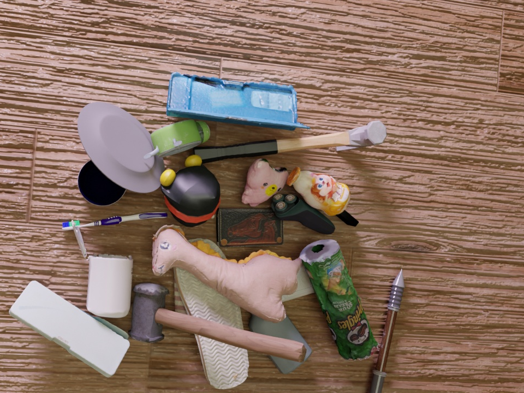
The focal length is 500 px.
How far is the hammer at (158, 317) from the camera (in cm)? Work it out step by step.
Edge pixels: (131, 322), (303, 344)
Real size across the line of sight ≈ 27.7 cm
Size in the image = √((303 − 131)² + (344 − 322)²) = 173 px
Distance from the camera = focal length × real size ÷ size in the image = 500 × 27.7 ÷ 173 = 80.1 cm
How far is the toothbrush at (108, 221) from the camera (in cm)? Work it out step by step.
Edge pixels: (62, 226), (166, 213)
Real size across the line of sight ≈ 18.8 cm
Size in the image = √((166 − 62)² + (226 − 213)²) = 105 px
Distance from the camera = focal length × real size ÷ size in the image = 500 × 18.8 ÷ 105 = 89.5 cm
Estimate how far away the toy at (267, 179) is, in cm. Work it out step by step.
Edge pixels: (264, 158), (244, 204)
Real size across the line of sight ≈ 8.9 cm
Size in the image = √((264 − 244)² + (204 − 158)²) = 50 px
Distance from the camera = focal length × real size ÷ size in the image = 500 × 8.9 ÷ 50 = 89.0 cm
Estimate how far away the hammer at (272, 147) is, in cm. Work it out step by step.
Edge pixels: (201, 159), (386, 131)
Real size across the line of sight ≈ 33.3 cm
Size in the image = √((386 − 201)² + (159 − 131)²) = 187 px
Distance from the camera = focal length × real size ÷ size in the image = 500 × 33.3 ÷ 187 = 89.0 cm
